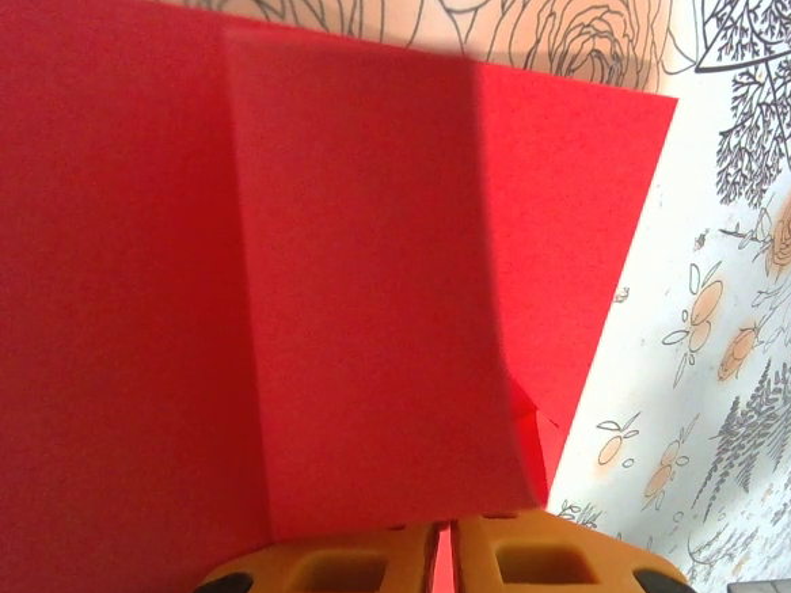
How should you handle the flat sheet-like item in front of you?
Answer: Hold it gently by an edge so that it doesn't crease or tear.
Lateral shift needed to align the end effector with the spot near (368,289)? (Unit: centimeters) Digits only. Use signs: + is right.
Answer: -0.9
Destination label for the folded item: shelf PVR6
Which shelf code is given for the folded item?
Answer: PVR6
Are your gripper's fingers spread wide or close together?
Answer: They are close together, so the gripper looks closed or nearly closed.
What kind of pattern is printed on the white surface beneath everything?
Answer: Line-drawn flowers and leaves
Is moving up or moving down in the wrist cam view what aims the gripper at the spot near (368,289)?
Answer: up
